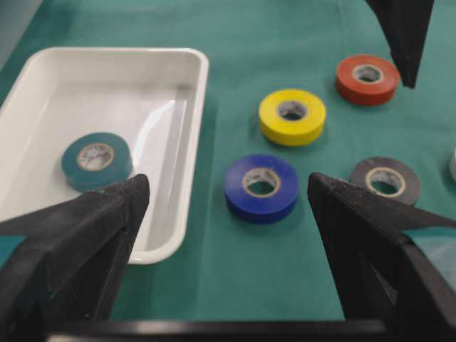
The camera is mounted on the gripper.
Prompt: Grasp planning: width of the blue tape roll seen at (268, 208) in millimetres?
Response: 73 millimeters

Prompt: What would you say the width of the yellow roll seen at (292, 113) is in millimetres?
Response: 73 millimeters

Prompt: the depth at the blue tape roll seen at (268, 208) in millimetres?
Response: 431 millimeters

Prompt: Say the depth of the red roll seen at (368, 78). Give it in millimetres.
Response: 559 millimeters

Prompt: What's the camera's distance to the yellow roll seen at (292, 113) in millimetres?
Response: 533 millimeters

